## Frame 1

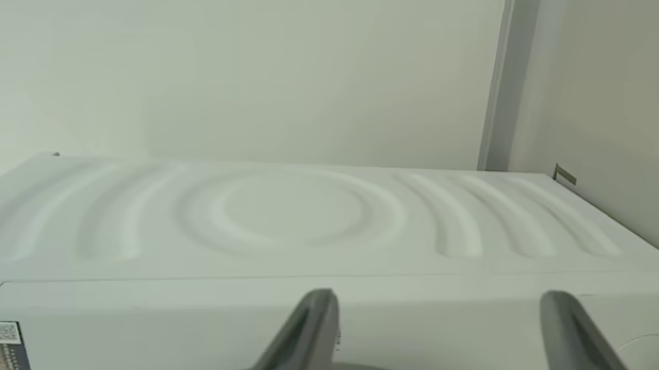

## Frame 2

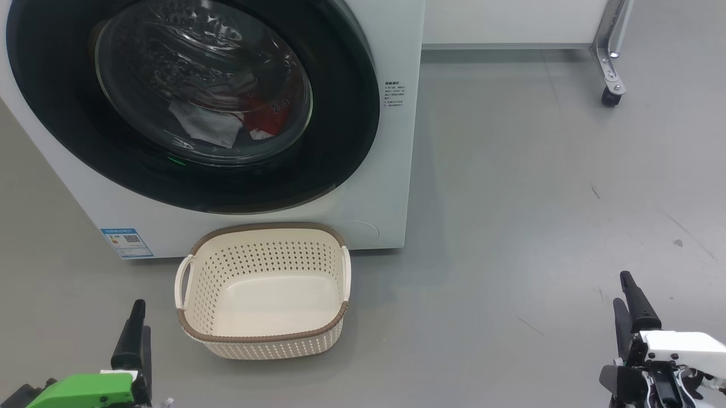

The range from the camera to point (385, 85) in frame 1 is 87 cm.
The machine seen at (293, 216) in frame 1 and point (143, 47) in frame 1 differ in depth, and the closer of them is the machine seen at (293, 216) in frame 1.
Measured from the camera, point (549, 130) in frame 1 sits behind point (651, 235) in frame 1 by 30 cm.
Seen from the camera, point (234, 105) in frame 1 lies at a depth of 87 cm.
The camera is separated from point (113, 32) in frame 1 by 81 cm.
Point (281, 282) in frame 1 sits 43 cm from the camera.
